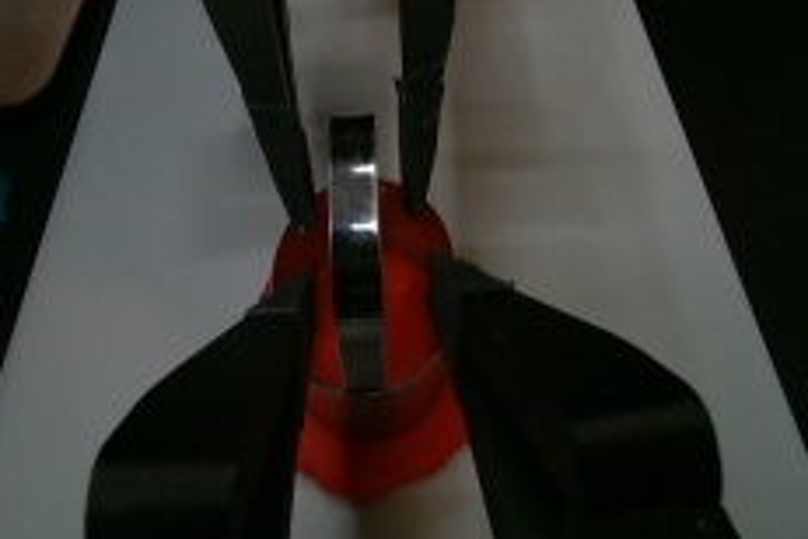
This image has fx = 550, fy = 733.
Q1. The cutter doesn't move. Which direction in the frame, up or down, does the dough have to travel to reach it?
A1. up

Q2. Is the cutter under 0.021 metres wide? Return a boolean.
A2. true

